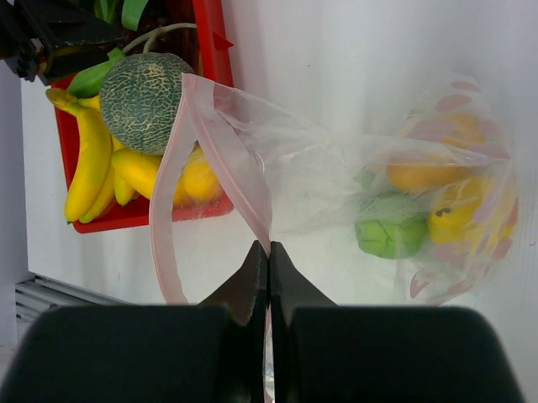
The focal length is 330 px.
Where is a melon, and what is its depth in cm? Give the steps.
Location: (140, 88)
Opposite edges: (123, 144), (156, 53)
Size in pixels = sqrt((156 - 123)**2 + (144 - 53)**2) = 97 px
True size ~ 10.4 cm
Depth = focal length * true size / size in pixels = 330 * 10.4 / 97 = 35.4 cm
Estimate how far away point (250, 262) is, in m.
0.114
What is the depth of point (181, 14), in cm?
44.3
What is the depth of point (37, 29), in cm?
29.7
